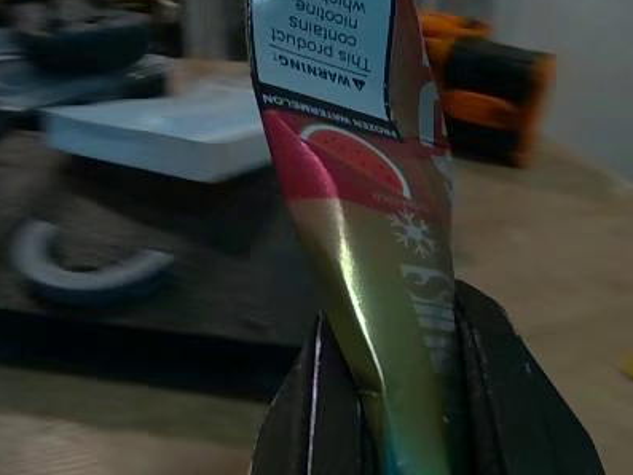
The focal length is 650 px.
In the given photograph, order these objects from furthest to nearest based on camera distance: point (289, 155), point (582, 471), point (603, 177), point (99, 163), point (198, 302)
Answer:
point (603, 177) > point (99, 163) > point (198, 302) > point (289, 155) > point (582, 471)

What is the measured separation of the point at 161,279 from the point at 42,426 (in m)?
0.078

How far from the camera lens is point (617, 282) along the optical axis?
15.98 inches

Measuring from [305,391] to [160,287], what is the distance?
23.8cm

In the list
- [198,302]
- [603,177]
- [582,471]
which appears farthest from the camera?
[603,177]

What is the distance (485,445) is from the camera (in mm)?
68

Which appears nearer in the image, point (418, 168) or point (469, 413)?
point (469, 413)

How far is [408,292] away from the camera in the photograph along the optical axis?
0.082m

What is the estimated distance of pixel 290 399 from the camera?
0.250ft

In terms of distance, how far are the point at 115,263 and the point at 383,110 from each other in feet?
0.764

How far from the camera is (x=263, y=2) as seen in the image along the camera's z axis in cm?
10.9

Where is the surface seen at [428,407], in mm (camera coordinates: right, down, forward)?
(13, 19, 74)

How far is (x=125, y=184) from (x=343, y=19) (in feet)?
0.955

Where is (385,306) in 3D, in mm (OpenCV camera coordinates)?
(8, 8, 79)

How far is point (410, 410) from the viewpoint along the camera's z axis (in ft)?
0.239

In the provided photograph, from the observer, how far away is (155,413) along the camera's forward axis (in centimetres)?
28.2

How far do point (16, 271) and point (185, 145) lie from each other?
97mm

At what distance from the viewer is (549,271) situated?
1.338 ft

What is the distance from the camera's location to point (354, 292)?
79 millimetres

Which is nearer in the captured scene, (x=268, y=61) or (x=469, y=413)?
(x=469, y=413)

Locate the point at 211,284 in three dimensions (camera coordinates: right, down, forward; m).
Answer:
(-0.049, 0.022, 0.306)

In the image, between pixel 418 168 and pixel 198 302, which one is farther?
pixel 198 302

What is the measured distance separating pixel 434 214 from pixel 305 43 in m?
0.037
